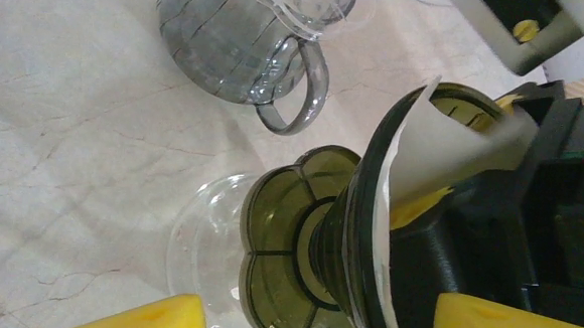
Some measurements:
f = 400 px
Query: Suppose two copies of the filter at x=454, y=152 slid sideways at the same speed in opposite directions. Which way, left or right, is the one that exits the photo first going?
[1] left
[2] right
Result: 2
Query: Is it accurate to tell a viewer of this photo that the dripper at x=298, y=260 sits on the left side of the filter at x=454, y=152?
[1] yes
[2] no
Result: 1
